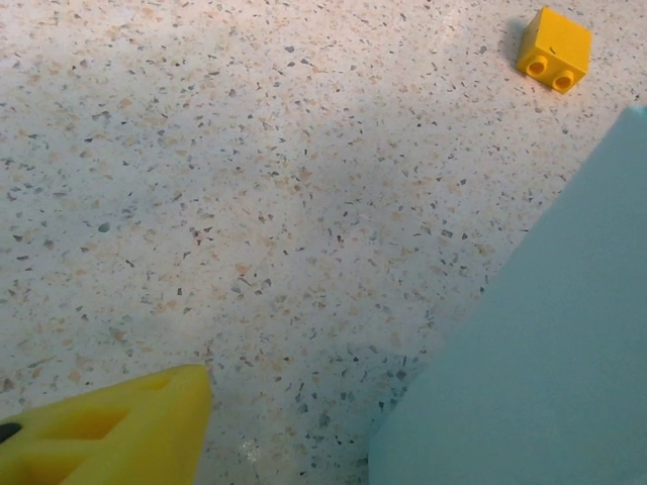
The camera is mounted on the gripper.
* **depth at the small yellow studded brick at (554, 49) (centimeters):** 20.1
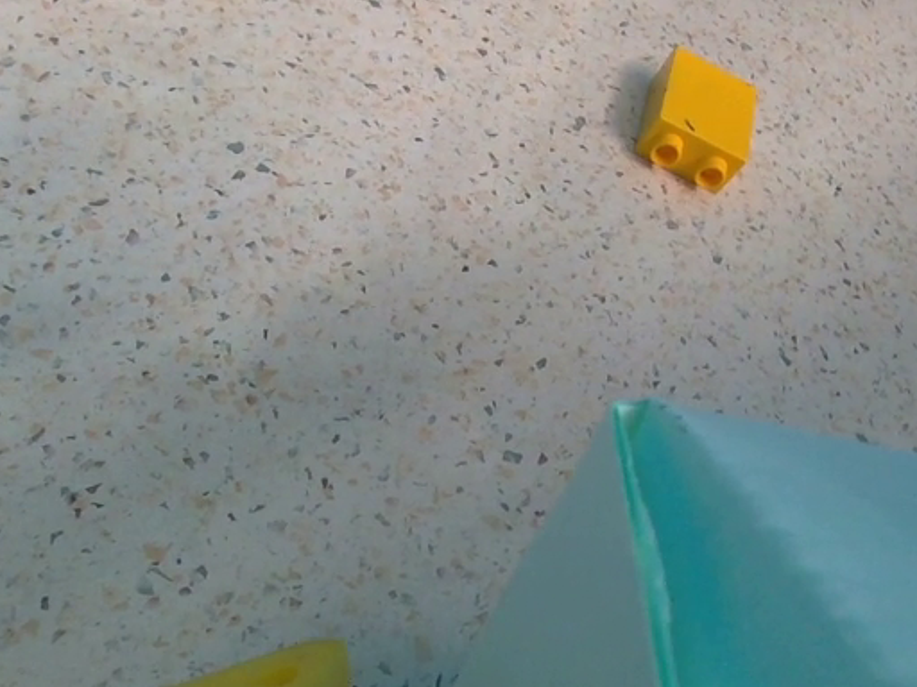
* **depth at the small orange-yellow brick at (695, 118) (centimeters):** 21.4
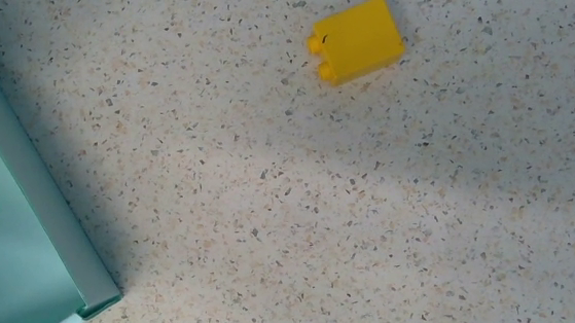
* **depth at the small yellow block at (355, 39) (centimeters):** 20.4
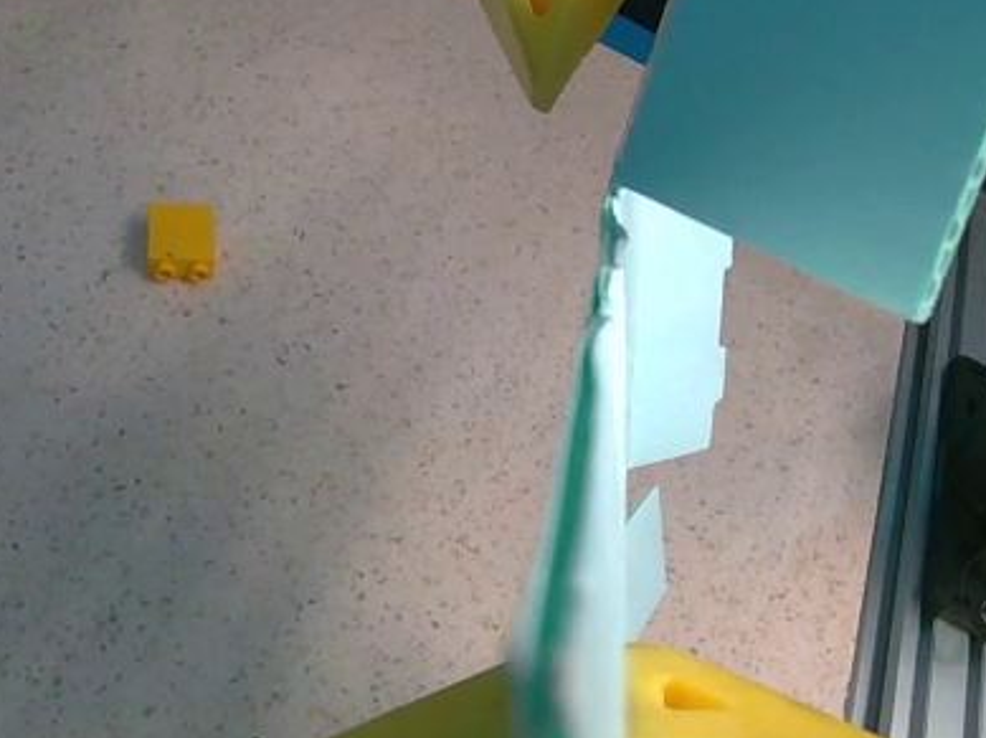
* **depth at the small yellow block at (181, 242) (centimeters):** 49.5
